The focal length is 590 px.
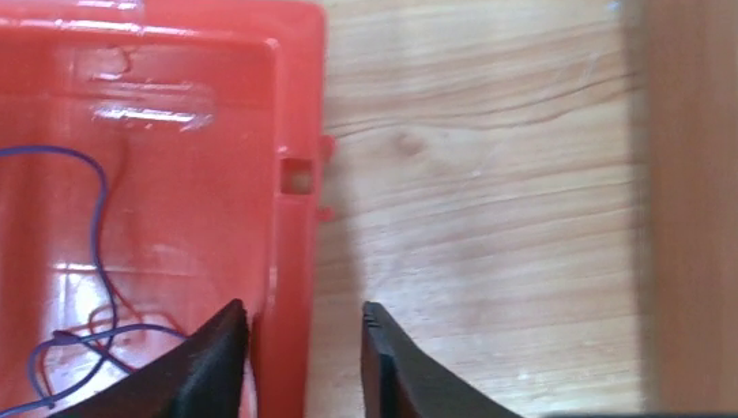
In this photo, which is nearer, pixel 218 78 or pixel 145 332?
pixel 218 78

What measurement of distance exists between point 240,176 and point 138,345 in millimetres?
66

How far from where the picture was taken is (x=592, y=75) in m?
0.20

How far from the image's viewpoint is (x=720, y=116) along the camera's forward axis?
0.550ft

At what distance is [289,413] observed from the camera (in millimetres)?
117

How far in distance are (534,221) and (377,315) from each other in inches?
3.61

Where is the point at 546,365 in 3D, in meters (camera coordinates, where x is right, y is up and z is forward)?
(0.061, -0.054, 0.204)

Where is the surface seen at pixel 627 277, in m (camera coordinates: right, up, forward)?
(0.089, -0.024, 0.207)

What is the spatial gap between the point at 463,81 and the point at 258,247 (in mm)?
88

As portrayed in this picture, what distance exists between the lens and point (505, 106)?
7.94 inches

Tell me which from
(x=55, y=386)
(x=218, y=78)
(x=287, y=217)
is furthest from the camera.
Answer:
(x=55, y=386)

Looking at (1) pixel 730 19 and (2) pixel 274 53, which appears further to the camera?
(1) pixel 730 19

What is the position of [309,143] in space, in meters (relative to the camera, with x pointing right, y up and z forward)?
(-0.012, 0.013, 0.118)

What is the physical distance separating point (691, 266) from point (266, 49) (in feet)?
0.47

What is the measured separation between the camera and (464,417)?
0.08 metres

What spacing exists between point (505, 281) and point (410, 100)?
69 mm

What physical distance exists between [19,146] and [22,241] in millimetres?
31

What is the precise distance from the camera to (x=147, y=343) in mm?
188

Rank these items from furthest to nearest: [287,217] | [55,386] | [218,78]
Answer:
[55,386] > [218,78] > [287,217]

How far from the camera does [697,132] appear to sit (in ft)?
0.59

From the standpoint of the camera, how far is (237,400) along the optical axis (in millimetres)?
131

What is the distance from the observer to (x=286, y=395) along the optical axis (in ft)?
0.39
